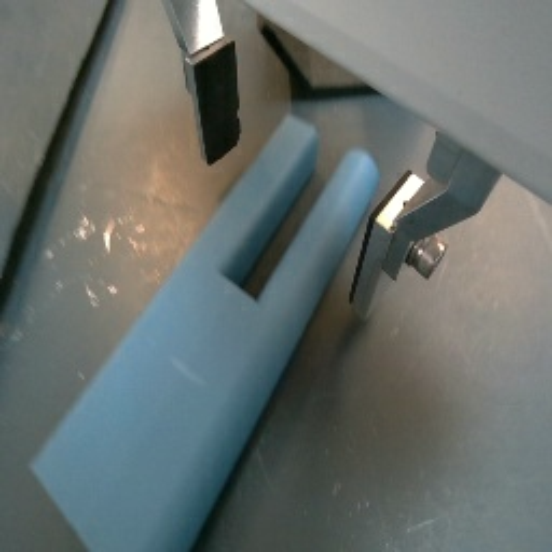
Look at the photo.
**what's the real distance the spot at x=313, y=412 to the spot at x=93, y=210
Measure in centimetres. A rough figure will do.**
14 cm.

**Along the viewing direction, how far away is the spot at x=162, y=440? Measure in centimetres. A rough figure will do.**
10 cm.

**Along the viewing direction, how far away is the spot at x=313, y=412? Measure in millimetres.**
125 mm.

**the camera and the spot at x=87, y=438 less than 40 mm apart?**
Nope.

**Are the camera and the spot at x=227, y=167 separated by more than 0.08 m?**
Yep.

